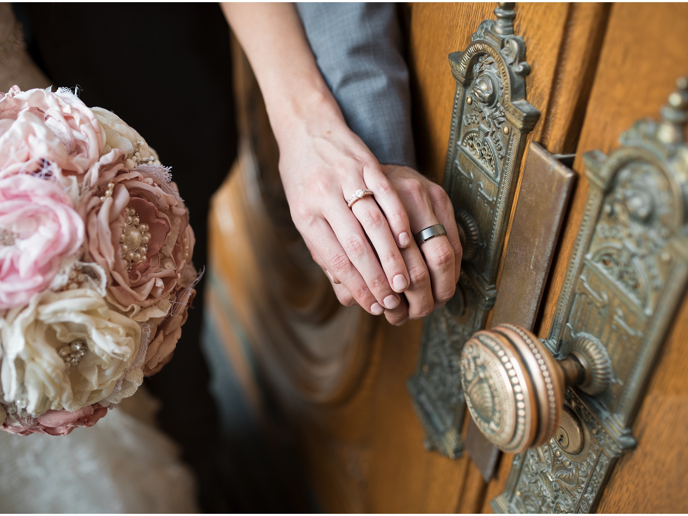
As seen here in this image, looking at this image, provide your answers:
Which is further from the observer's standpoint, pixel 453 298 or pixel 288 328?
pixel 288 328

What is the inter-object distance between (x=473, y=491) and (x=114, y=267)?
0.42 meters

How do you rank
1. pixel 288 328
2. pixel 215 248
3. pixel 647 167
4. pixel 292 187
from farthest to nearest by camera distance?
pixel 215 248
pixel 288 328
pixel 292 187
pixel 647 167

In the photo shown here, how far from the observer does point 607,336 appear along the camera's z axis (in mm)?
347

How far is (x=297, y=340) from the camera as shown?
1.08 m

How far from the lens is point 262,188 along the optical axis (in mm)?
1032

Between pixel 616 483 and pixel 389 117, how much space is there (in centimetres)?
34

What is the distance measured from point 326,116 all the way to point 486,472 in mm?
364

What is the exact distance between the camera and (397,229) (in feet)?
1.36

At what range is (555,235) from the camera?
369mm

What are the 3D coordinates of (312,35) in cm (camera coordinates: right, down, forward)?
(-3, -22, 55)

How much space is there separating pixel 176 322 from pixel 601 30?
36 cm

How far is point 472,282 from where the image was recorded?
1.56ft

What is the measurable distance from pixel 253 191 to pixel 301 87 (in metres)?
0.61

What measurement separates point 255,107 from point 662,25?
0.74m

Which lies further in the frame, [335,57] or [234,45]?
[234,45]

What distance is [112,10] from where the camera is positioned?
720 millimetres

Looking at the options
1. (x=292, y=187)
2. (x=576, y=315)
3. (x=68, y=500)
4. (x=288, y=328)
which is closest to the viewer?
(x=576, y=315)

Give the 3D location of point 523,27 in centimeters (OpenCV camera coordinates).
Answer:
(12, -15, 36)

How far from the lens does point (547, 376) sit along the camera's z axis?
347 millimetres

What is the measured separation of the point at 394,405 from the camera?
734 millimetres

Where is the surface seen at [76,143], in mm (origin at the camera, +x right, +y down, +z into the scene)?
(-182, -78, 367)

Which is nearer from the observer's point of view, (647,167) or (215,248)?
(647,167)
